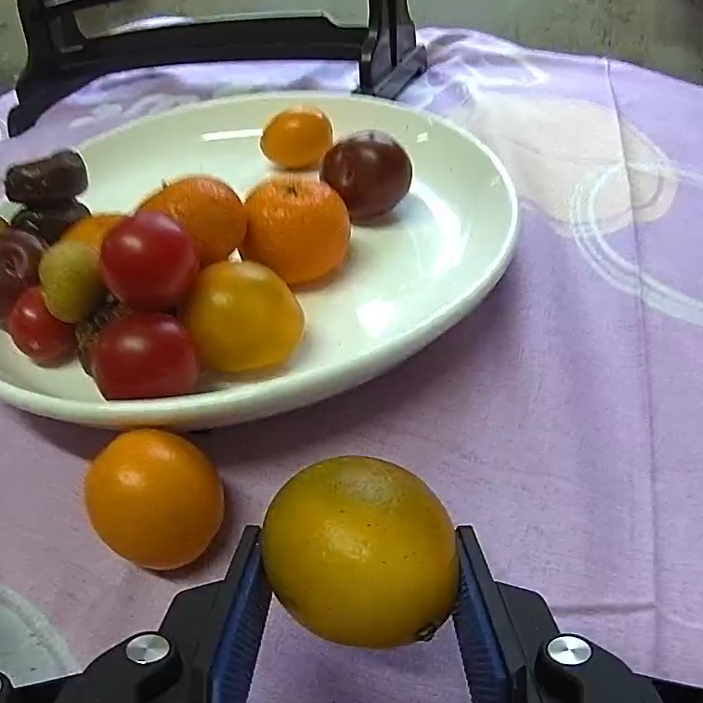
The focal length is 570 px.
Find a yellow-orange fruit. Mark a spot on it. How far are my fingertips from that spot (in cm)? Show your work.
Where the fingertips would meet: at (365, 555), depth ≈ 12.9 cm
Yellow-orange fruit: at (360, 551), depth ≈ 9.8 cm
Ahead = object depth − fingertip depth = 9.8 − 12.9 = -3.1 cm
Right of the fingertips ≈ -0.1 cm
Down from the fingertips ≈ -1.0 cm
Straight-line distance = √(ahead² + right² + down²) = √((-3.1)² + (-0.1)² + (-1.0)²) = 3.3 cm
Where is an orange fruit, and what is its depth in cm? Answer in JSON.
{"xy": [154, 500], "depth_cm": 13.4}
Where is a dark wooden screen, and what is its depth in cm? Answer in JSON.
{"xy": [218, 44], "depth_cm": 39.2}
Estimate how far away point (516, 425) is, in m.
0.181
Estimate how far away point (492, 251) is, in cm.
19.6
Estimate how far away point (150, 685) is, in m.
0.071
